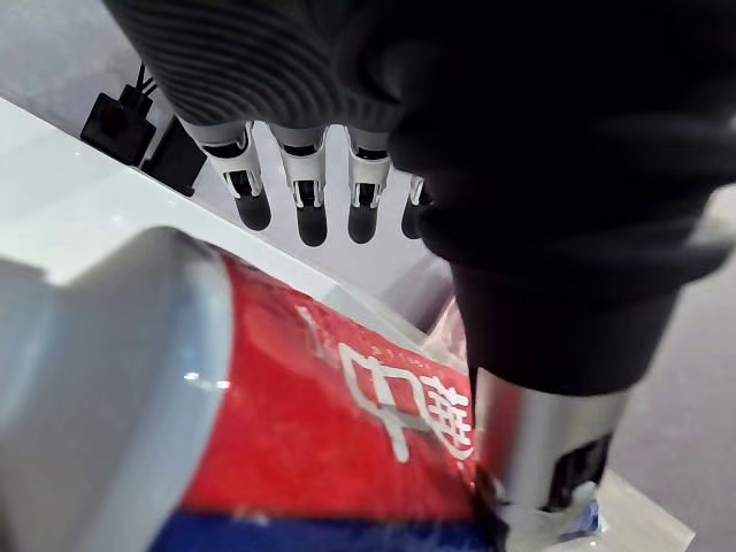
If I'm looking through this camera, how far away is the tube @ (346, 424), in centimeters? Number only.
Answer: 6.7
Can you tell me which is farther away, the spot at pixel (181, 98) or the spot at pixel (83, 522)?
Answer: spot at pixel (181, 98)
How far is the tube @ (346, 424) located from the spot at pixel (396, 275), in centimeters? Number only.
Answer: 53.9
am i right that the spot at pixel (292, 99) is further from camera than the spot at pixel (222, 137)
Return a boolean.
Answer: false
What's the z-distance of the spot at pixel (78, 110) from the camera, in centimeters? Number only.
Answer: 32.3
